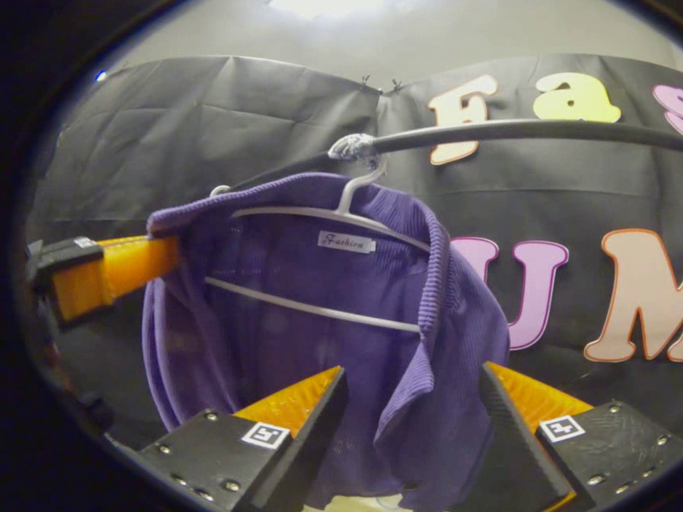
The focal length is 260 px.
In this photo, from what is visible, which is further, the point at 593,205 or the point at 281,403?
the point at 593,205

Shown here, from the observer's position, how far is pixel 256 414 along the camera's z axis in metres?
0.083

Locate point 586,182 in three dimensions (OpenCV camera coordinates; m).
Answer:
(0.484, -0.187, 0.317)

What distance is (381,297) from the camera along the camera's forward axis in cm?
22.4

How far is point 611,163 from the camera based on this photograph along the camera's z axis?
0.856 feet

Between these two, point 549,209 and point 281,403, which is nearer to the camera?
point 281,403

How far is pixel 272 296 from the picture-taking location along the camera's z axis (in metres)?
0.224

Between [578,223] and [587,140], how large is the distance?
0.785ft

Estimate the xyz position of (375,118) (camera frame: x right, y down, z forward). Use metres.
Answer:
(0.098, -0.634, 0.893)

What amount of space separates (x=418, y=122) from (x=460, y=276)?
0.791 meters

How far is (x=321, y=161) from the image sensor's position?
255 mm

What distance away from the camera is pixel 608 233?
26.3 centimetres

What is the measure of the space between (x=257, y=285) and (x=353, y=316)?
0.093 metres

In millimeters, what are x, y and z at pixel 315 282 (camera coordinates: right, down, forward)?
(-24, 27, 227)

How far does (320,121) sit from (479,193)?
0.601 metres

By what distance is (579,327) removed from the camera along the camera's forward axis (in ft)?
1.021

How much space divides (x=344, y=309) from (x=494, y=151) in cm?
59.9

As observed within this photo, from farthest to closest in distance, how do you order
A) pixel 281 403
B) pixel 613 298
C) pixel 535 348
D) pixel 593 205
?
pixel 535 348
pixel 593 205
pixel 613 298
pixel 281 403

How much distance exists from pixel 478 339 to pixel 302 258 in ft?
0.590

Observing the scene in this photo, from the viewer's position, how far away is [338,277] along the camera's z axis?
0.228 m

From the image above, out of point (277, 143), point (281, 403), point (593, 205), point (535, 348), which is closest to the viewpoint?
point (281, 403)

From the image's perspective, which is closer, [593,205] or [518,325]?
[593,205]

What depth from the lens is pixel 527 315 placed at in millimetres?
416
